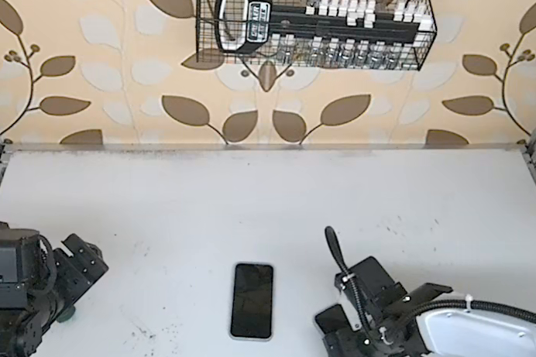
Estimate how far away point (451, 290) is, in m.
0.672
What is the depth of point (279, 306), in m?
1.000
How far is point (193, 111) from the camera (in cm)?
118.7
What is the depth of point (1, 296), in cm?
59.5
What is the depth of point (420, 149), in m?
1.242
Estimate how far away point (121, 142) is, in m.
1.254
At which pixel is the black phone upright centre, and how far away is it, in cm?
(252, 298), 98.7 cm
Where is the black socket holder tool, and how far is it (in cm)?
(334, 31), 84.6 cm
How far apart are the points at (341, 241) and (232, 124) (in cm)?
47.0
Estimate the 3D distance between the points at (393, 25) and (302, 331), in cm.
50.1
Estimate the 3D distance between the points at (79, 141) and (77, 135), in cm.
1.6
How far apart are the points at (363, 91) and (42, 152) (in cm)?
68.8
